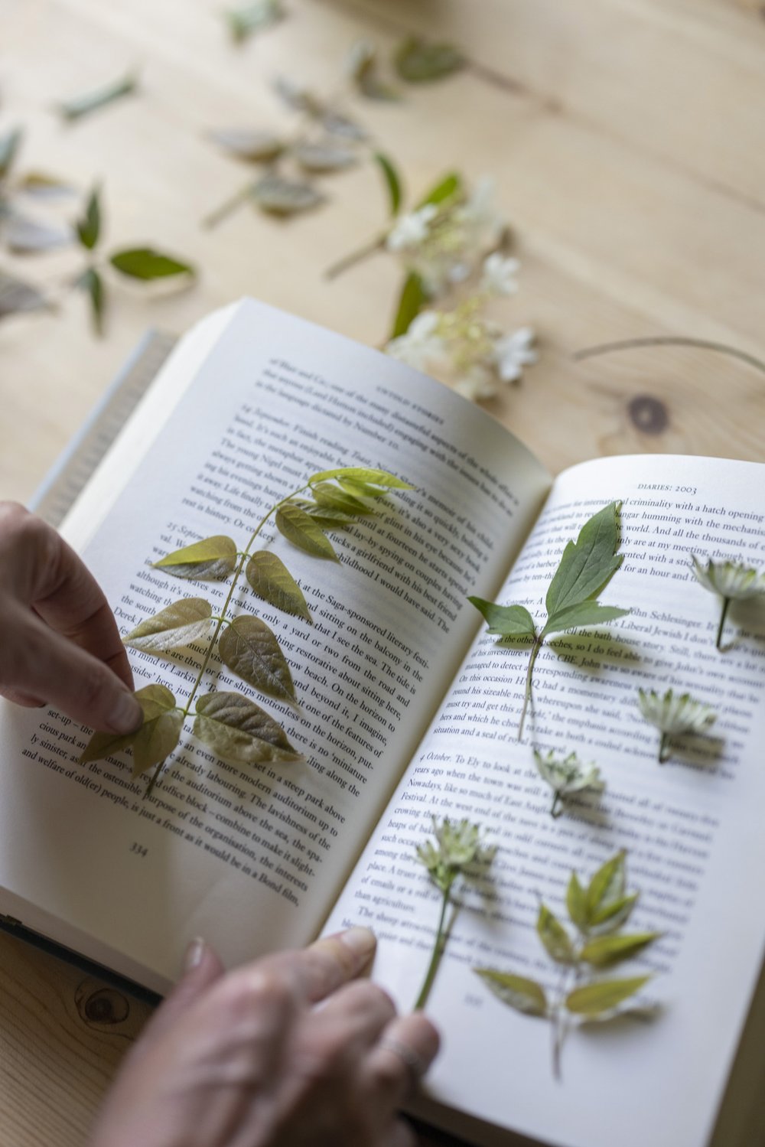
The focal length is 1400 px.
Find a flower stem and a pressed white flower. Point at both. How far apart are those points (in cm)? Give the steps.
Flower stem: pixel (434, 954), depth ~ 50.7 cm
Pressed white flower: pixel (675, 716), depth ~ 51.1 cm
Gap across the image ~ 12.3 cm
Depth gap = 51.1 - 50.7 = 0.4 cm
Total distance = sqrt(gap across the image**2 + depth gap**2) = sqrt(12.3**2 + 0.4**2) = 12.3 cm
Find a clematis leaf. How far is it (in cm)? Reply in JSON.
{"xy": [241, 731], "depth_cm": 54.3}
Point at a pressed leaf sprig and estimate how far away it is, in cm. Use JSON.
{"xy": [241, 630], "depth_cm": 55.9}
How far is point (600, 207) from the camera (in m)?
0.73
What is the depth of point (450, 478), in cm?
60.3
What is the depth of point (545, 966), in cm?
49.6
